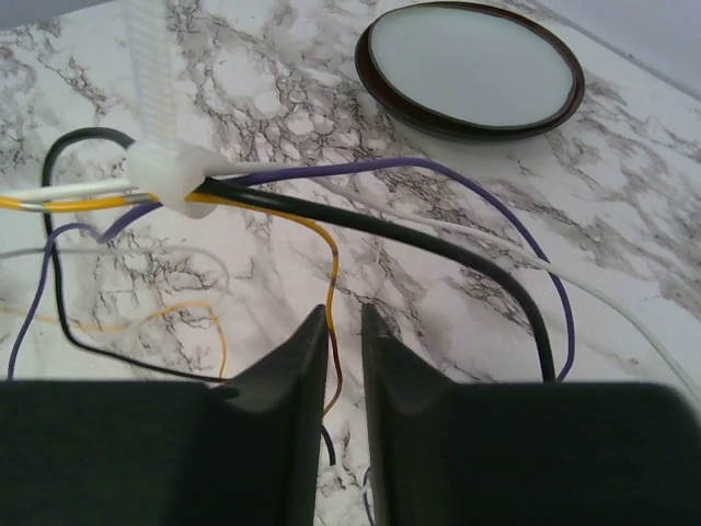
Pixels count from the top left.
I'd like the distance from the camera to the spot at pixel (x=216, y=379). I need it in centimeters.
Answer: The depth is 24.9cm.
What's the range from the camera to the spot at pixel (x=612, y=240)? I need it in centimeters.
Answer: It's roughly 31.6cm from the lens.
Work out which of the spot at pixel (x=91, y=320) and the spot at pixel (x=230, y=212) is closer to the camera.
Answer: The spot at pixel (x=91, y=320), it seems.
